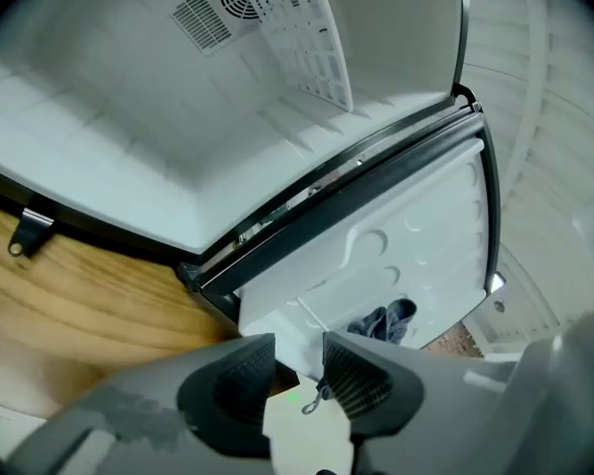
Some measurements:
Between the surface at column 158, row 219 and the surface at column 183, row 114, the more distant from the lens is the surface at column 183, row 114.
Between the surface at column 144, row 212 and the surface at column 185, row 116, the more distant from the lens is the surface at column 185, row 116.
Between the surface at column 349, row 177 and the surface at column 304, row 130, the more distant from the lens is the surface at column 304, row 130.
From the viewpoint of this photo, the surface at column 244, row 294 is 17.7 cm away.
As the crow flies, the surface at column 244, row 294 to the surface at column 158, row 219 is 13.0 cm.
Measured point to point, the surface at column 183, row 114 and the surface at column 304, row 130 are 21.7 cm apart.
